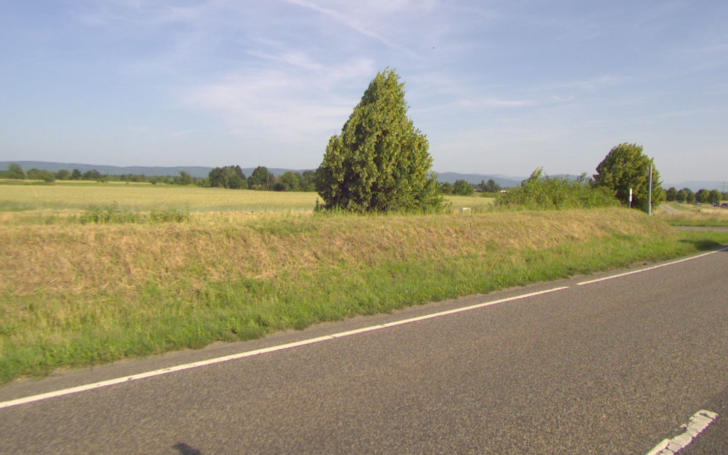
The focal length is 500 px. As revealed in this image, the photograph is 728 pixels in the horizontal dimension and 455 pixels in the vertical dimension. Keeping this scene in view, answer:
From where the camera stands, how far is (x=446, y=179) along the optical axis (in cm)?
1978

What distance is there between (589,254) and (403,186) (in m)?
6.71

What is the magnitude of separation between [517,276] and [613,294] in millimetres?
1811

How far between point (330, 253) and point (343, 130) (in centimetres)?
1203

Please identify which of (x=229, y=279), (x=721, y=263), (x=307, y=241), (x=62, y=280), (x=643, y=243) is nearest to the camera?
(x=62, y=280)

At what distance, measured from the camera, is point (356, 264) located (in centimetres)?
927

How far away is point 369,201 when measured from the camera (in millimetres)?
18747

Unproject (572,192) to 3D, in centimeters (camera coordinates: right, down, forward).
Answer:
(955, -154, 2322)

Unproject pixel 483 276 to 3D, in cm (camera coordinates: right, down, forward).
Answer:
(225, 88, 957)

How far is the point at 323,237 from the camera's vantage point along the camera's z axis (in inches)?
376

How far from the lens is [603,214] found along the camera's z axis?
19340mm

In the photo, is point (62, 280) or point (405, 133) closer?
point (62, 280)

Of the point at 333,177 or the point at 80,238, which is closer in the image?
the point at 80,238

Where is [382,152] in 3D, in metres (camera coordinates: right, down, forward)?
(0.68, -2.64, 18.19)

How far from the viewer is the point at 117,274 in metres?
6.83

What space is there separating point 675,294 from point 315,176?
13.0 m

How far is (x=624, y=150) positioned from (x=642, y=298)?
42.9m

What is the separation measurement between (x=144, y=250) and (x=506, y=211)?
11629mm

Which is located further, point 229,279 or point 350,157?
point 350,157

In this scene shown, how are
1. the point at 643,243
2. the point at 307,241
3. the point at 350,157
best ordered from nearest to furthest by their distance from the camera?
1. the point at 307,241
2. the point at 643,243
3. the point at 350,157

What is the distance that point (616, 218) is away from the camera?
19.6 meters

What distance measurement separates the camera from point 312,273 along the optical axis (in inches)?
332

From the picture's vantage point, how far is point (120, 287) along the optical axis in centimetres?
665
